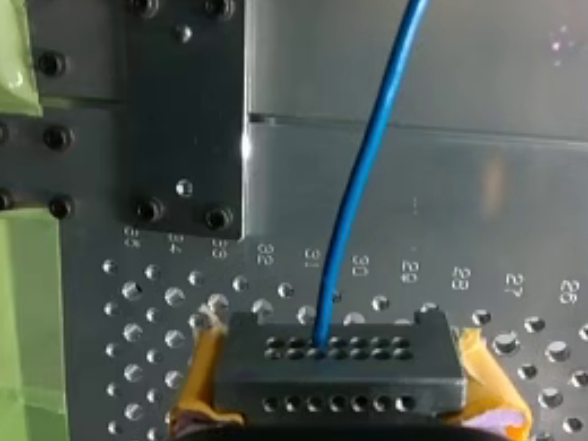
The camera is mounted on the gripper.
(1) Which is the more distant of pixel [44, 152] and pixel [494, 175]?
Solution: pixel [44, 152]
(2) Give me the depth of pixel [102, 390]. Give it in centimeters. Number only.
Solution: 31.9
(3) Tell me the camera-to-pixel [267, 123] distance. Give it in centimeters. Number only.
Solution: 26.9
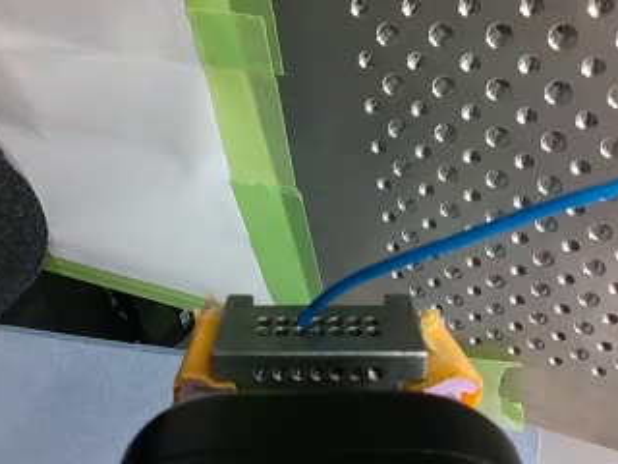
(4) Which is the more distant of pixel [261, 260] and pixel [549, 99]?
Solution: pixel [261, 260]
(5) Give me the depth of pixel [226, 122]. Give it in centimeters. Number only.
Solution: 29.0
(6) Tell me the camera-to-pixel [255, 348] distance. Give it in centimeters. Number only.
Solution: 10.4
